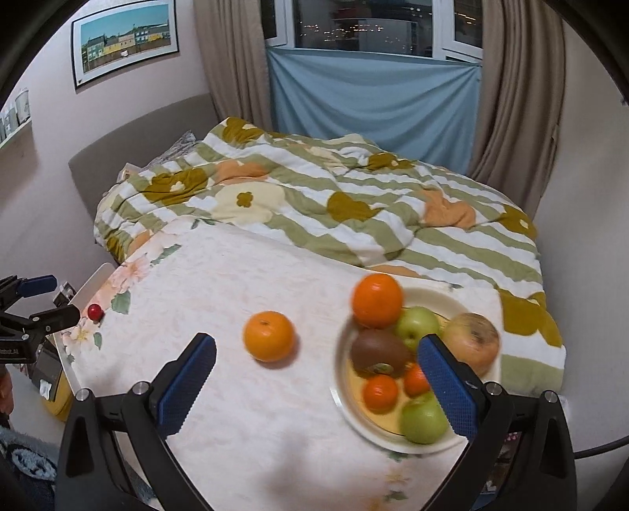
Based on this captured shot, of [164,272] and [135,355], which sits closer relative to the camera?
[135,355]

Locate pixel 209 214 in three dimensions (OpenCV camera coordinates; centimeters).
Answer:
(-38.6, -19.8, 80.7)

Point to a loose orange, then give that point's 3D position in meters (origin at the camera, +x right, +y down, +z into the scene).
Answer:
(269, 336), at (-0.047, 0.070, 0.239)

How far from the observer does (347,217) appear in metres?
0.71

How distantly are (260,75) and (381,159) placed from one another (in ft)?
3.05

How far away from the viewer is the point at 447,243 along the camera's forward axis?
666 mm

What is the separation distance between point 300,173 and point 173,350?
0.82 meters

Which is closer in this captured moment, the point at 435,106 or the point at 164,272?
the point at 164,272

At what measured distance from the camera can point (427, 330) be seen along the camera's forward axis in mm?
224

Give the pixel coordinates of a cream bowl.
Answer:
(353,425)

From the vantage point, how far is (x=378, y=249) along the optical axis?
1.939 feet

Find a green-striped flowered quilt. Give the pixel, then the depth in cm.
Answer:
(353, 220), 66.0 cm

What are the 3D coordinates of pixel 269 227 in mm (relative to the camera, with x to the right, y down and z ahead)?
(-143, -127, 733)

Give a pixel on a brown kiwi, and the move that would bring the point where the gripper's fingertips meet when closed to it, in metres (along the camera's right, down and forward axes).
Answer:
(378, 353), offset (0.058, 0.044, 0.083)

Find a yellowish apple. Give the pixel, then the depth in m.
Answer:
(473, 343), 0.190 m

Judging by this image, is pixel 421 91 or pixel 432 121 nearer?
pixel 421 91

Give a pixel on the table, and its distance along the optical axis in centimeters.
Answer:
(236, 413), 22.0 centimeters

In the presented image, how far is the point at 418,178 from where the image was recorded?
35.48 inches

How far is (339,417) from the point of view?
0.708ft

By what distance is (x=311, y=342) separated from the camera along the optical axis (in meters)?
0.28

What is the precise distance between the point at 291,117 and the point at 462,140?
3.695ft

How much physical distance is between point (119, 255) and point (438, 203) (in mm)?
1299

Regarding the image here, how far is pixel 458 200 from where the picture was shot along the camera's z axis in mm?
804
